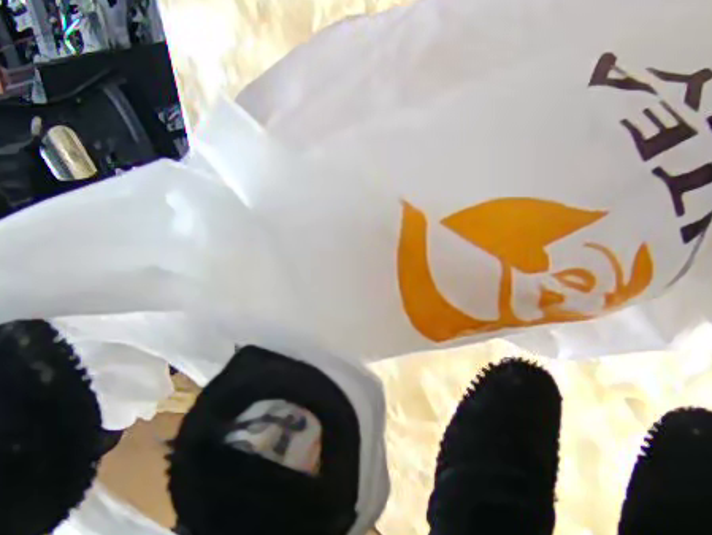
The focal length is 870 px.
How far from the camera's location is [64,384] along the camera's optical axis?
8.4cm

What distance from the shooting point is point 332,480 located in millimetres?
94

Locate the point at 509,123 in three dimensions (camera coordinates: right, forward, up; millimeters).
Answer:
(29, 166, 26)

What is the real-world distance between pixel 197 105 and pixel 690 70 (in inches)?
24.55

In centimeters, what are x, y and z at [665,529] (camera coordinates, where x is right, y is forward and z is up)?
(4.3, 11.8, -3.7)

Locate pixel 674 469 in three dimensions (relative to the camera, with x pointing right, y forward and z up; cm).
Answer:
(4.7, 12.4, -3.0)

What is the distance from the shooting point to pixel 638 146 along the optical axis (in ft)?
0.576

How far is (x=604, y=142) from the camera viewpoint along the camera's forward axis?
0.173 metres

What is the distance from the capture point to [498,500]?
0.120 meters

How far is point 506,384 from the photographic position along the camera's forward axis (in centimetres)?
13.1

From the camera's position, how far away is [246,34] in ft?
1.954

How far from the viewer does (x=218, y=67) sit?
0.675 metres

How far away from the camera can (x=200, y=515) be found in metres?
0.088
